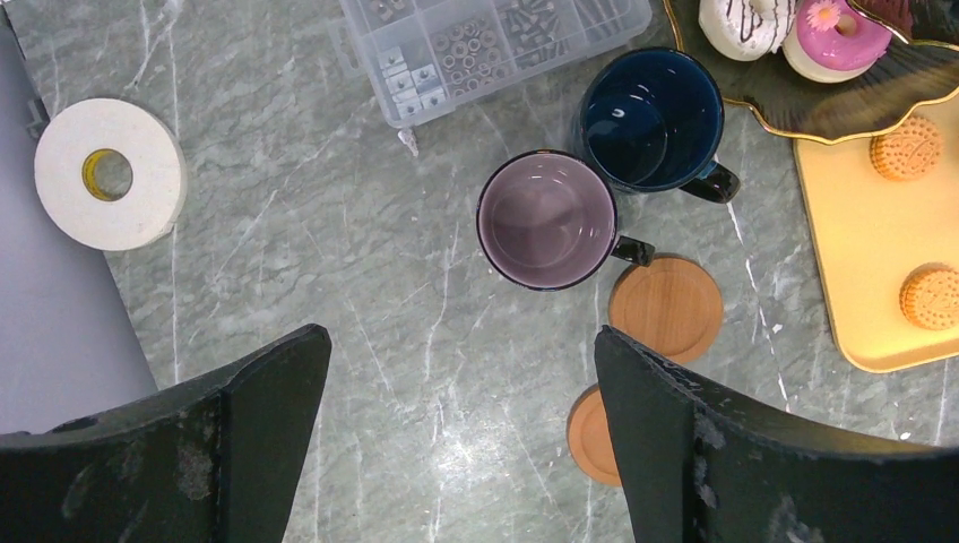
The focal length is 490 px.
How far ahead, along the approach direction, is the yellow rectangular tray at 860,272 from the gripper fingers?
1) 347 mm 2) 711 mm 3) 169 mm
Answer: 3) 169 mm
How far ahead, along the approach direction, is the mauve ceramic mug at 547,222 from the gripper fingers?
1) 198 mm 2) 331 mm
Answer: 1) 198 mm
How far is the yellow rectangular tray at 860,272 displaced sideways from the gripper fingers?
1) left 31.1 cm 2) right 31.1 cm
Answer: 2) right 31.1 cm
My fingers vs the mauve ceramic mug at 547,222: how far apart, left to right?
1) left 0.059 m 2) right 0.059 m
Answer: 2) right 0.059 m
